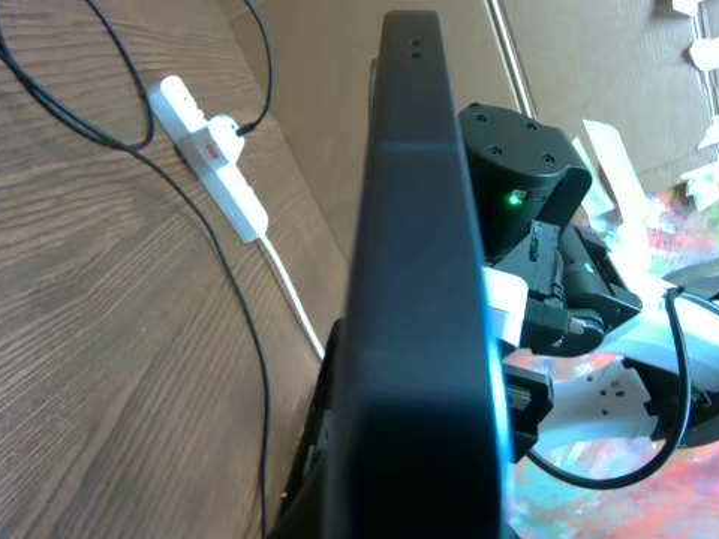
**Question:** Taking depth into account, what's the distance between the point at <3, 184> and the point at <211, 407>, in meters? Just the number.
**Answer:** 0.237

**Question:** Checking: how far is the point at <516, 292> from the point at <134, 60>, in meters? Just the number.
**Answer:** 0.526

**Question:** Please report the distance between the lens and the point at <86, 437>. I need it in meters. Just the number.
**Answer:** 0.313

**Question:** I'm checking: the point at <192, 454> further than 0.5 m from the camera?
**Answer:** No

